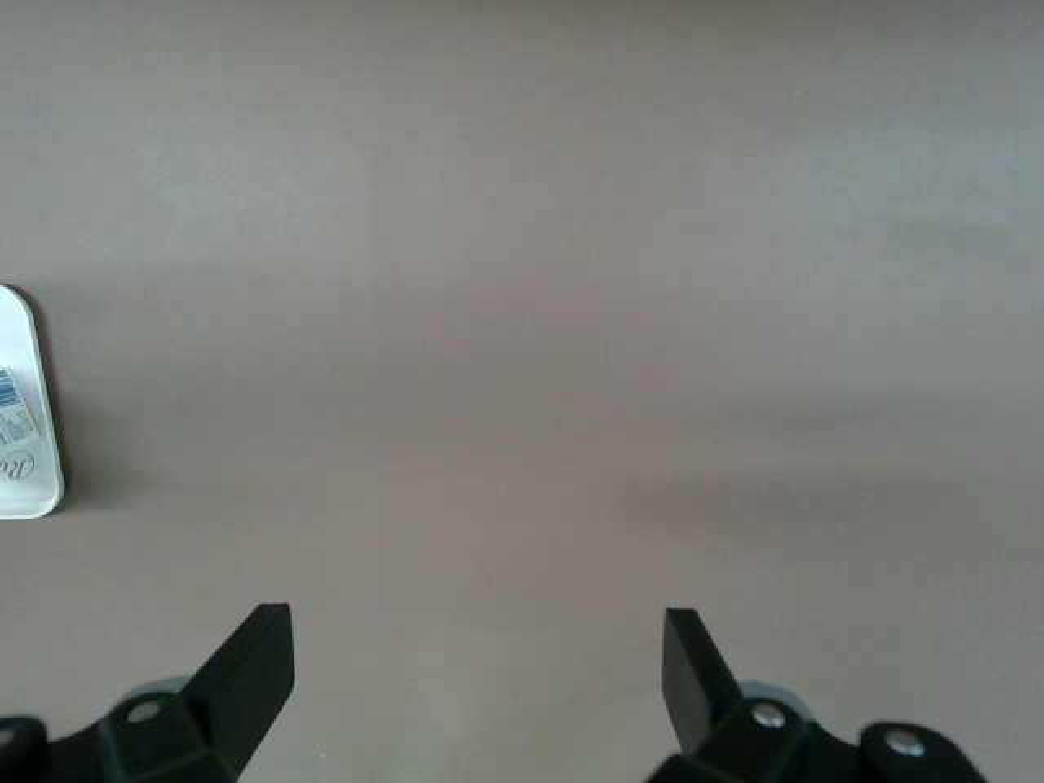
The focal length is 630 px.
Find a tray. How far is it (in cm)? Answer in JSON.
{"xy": [25, 410], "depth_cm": 57.4}
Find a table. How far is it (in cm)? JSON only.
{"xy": [473, 661], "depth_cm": 62.8}
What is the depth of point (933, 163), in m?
0.529
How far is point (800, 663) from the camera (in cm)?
62.5
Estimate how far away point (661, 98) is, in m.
0.522
